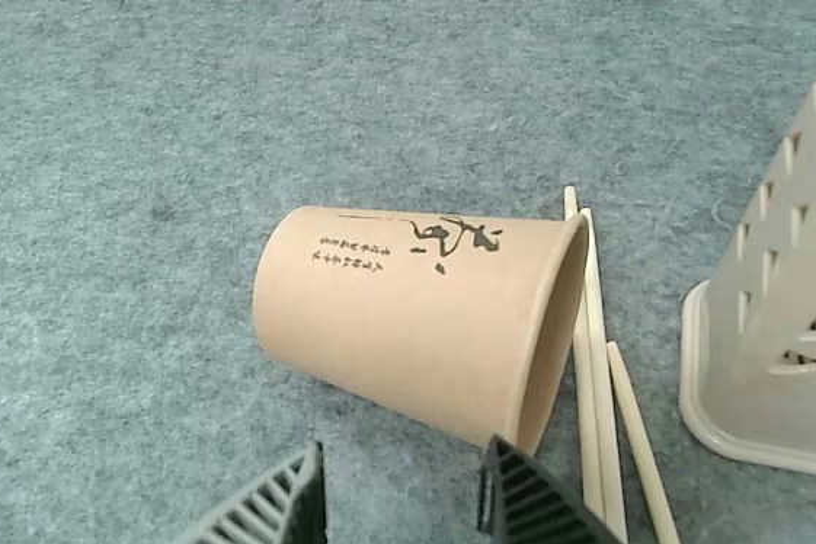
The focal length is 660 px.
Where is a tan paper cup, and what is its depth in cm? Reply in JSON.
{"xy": [434, 316], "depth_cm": 15.5}
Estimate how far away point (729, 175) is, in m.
0.26
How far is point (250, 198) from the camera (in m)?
0.28
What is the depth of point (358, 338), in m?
0.17
